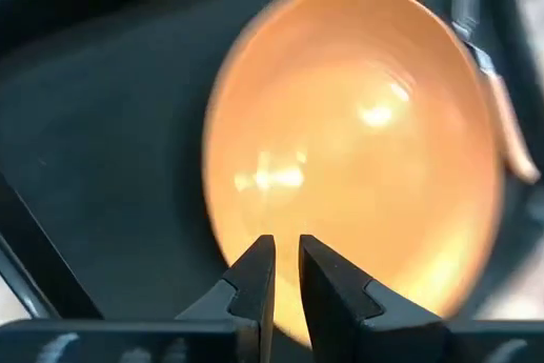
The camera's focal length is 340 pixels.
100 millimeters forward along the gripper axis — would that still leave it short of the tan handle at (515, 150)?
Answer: Yes
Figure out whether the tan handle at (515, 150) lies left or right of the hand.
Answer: From what I can see, right.
